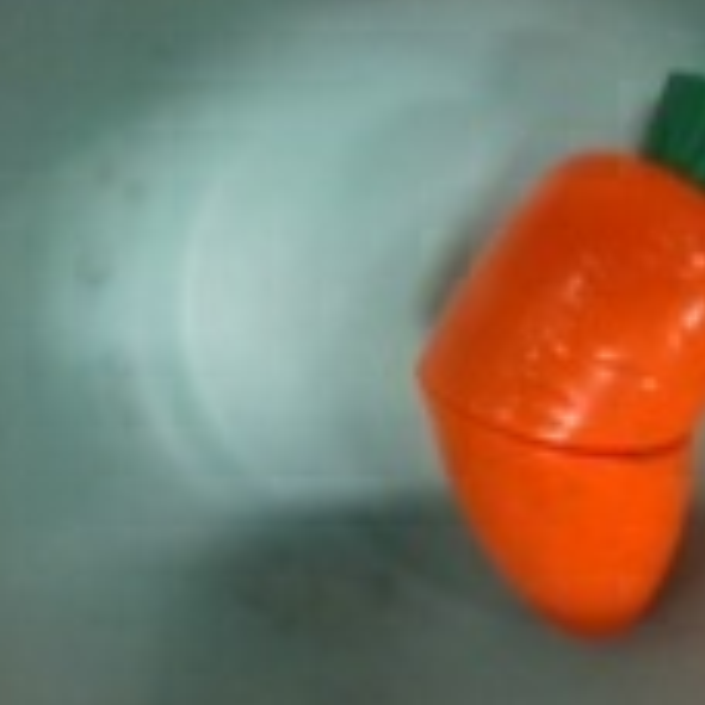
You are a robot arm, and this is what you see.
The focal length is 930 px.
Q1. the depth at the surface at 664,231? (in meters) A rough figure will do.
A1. 0.11 m.

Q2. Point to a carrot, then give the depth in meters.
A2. 572,417, 0.11 m

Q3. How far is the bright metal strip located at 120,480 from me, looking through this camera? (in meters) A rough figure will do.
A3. Not in view.

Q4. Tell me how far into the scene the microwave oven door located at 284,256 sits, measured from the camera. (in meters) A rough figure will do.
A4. No microwave oven door visible.

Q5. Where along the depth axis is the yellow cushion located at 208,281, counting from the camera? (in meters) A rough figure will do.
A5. Not found.

